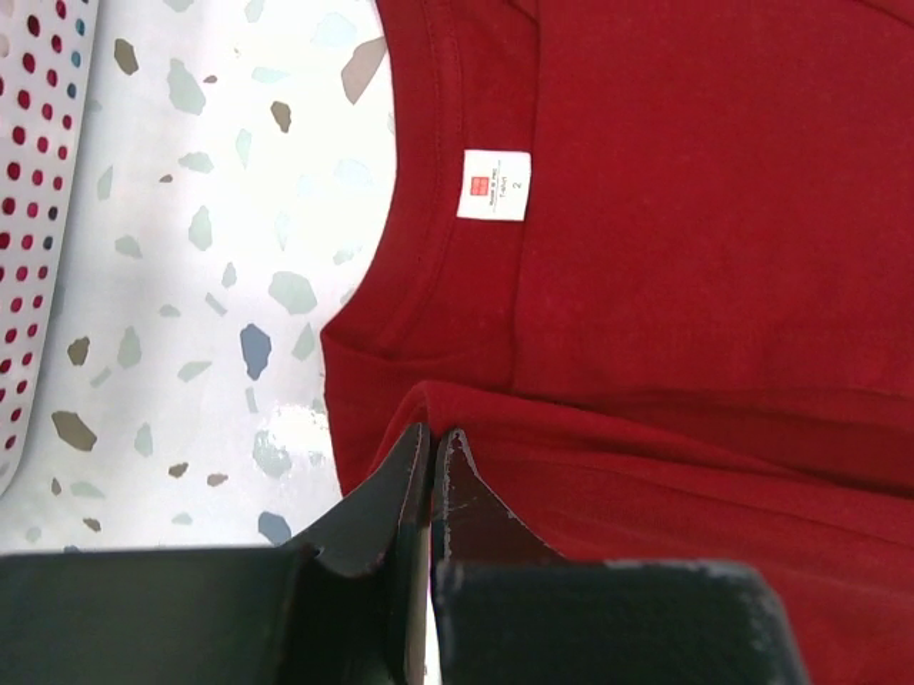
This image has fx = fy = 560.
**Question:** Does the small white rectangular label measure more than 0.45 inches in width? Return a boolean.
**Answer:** True

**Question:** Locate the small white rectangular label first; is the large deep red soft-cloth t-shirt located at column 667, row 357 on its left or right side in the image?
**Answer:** Right

